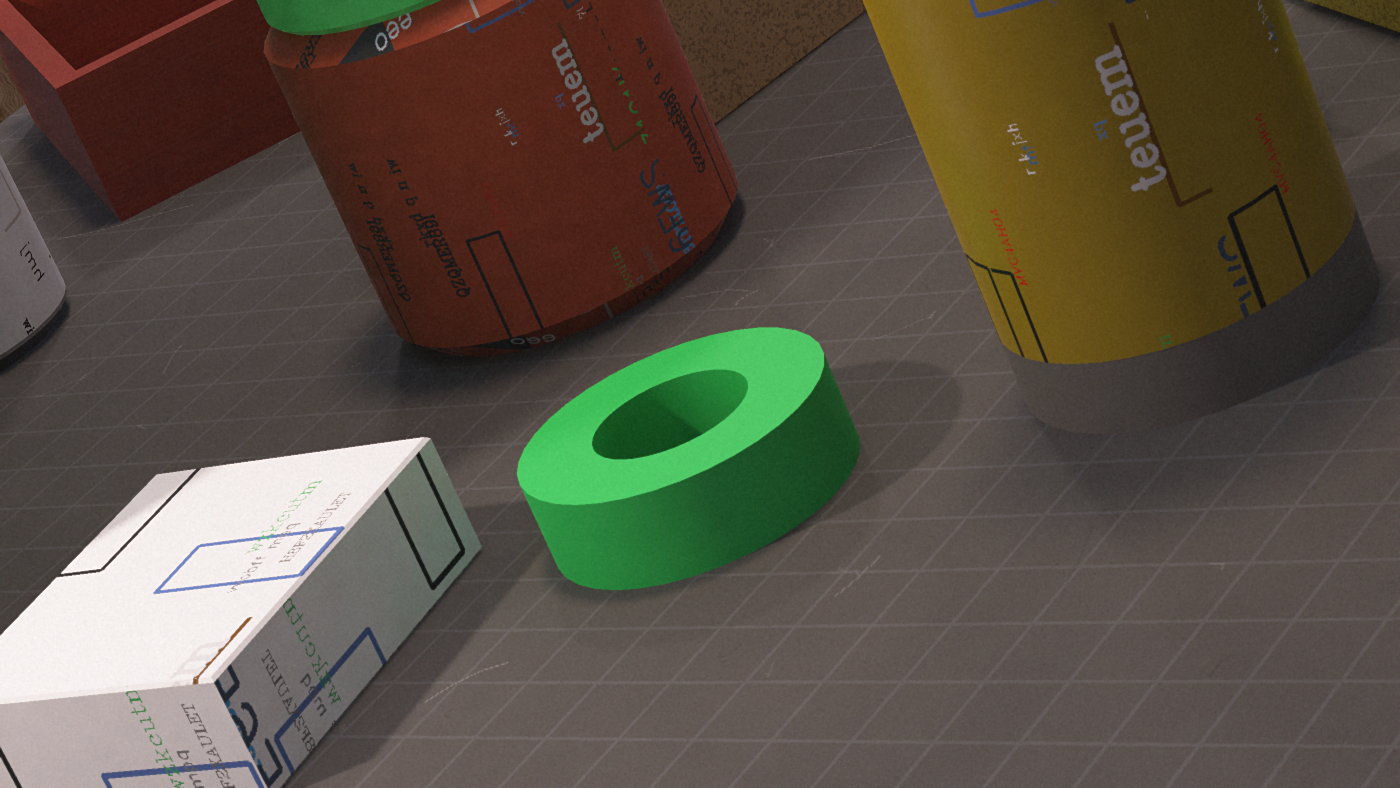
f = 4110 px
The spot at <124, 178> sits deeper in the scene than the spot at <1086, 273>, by 35 cm.
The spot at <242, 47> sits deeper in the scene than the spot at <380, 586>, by 30 cm.
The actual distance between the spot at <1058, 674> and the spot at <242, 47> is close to 46 cm.
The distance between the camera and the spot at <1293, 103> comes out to 73 cm.
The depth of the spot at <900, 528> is 74 cm.
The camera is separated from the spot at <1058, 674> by 67 cm.
